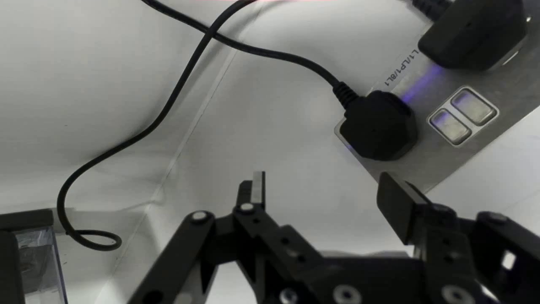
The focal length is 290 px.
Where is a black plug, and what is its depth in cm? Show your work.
Location: (377, 130)
Endpoints: (365, 157), (380, 91)
Size in the image = √((380 − 365)² + (157 − 91)²) = 68 px
Actual size ≈ 4.9 cm
Depth = focal length × actual size / size in the image = 290 × 4.9 / 68 = 20.9 cm
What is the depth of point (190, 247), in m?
0.10
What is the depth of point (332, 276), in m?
0.08
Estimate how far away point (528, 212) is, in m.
0.17
